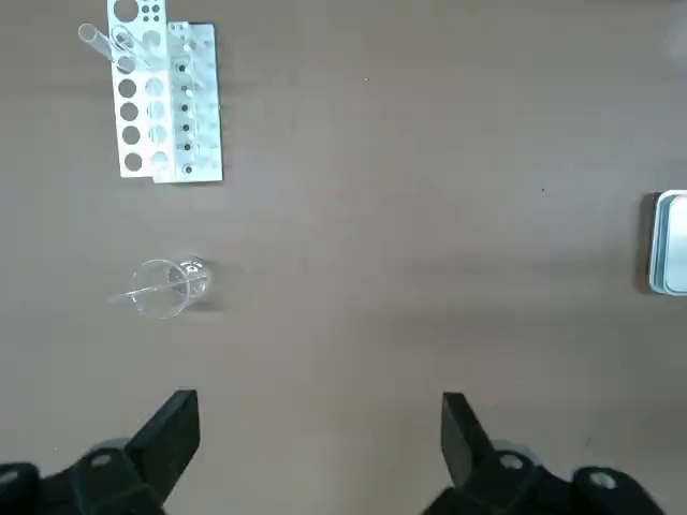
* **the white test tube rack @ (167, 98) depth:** 50.9 cm
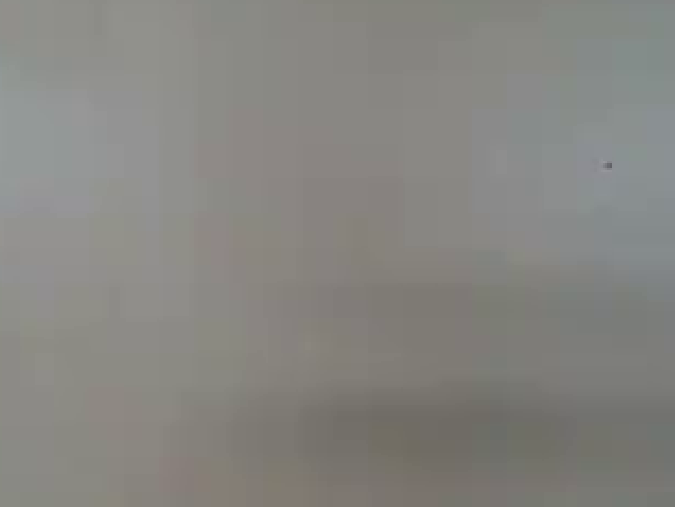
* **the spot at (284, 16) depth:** 60.4 cm
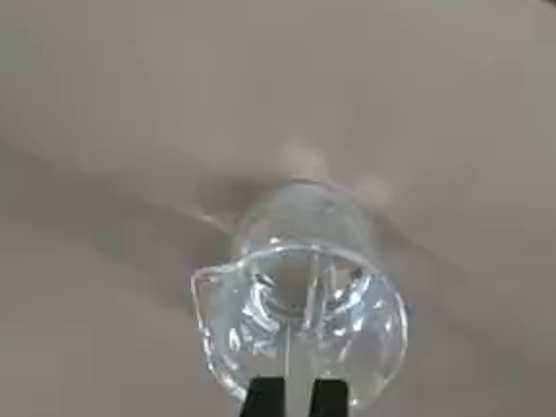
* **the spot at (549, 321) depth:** 29.0 cm
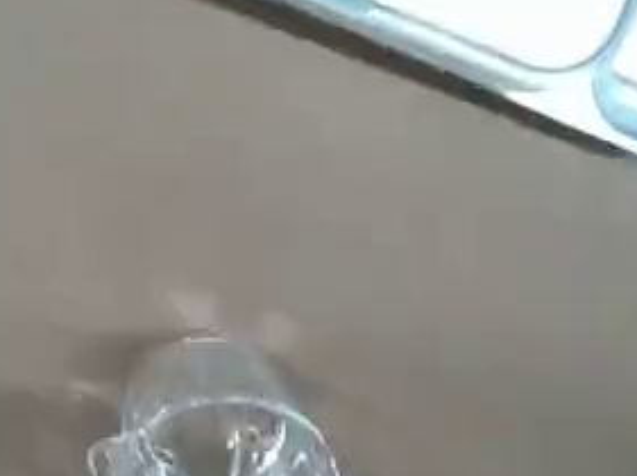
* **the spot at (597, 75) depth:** 25.5 cm
